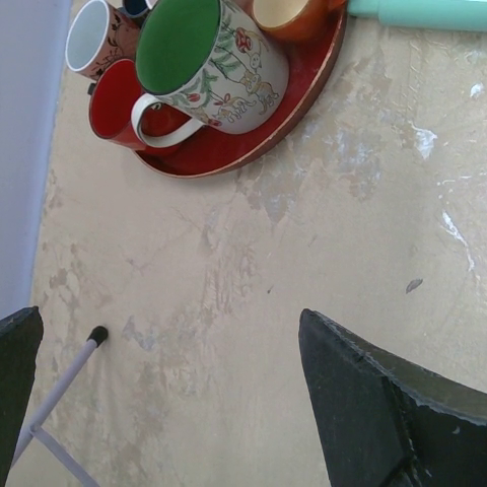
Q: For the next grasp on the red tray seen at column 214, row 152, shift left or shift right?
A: Hmm, right.
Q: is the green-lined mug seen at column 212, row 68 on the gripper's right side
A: Yes.
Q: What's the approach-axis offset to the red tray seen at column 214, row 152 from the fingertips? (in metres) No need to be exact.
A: 0.31 metres along the approach axis.
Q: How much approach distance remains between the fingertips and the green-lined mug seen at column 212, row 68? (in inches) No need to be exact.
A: 10 inches.
